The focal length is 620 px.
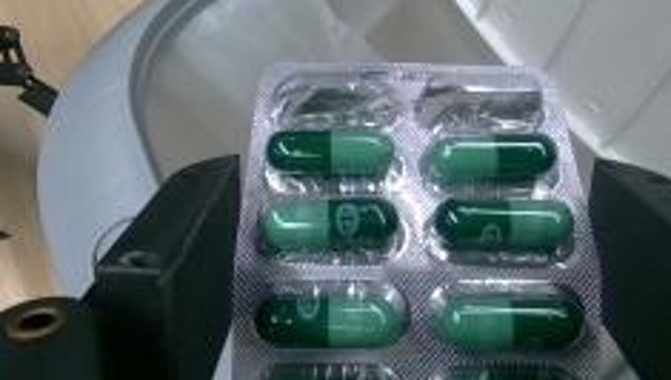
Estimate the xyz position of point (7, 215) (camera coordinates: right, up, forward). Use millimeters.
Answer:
(-230, -18, 443)

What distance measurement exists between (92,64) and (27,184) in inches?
11.71

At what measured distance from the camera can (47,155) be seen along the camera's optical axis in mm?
184

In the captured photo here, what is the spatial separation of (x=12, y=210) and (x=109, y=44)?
299 millimetres

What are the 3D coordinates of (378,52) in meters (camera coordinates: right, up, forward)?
(0.018, 0.056, 0.250)

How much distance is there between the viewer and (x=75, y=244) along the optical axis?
172 millimetres

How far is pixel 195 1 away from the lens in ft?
0.678

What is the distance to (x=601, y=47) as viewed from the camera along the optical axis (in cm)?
18.3

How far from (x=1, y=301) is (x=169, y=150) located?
275 millimetres

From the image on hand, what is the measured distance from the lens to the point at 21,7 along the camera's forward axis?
0.510 metres

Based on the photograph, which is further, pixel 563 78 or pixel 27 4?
pixel 27 4

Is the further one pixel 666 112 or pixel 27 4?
pixel 27 4

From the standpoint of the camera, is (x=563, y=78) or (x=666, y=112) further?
(x=563, y=78)

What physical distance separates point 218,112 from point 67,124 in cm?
6.4

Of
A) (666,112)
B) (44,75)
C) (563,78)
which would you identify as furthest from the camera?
(44,75)

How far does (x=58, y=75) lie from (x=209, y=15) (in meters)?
0.323

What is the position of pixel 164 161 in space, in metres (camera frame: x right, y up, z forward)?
(-0.056, 0.010, 0.206)

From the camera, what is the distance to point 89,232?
0.564ft

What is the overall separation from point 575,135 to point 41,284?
0.361m

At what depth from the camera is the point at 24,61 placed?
1.196ft

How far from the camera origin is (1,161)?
1.502ft

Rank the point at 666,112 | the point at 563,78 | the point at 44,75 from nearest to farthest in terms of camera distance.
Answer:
1. the point at 666,112
2. the point at 563,78
3. the point at 44,75

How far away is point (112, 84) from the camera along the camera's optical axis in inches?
7.38
